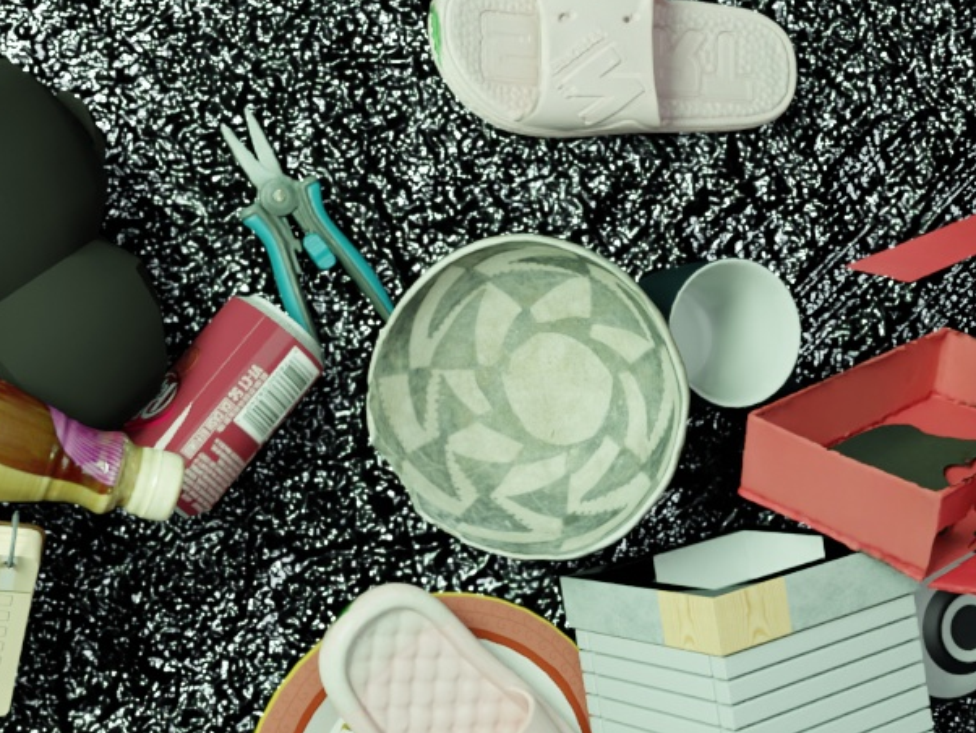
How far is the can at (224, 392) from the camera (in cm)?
79.2
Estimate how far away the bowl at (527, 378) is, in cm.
83.5
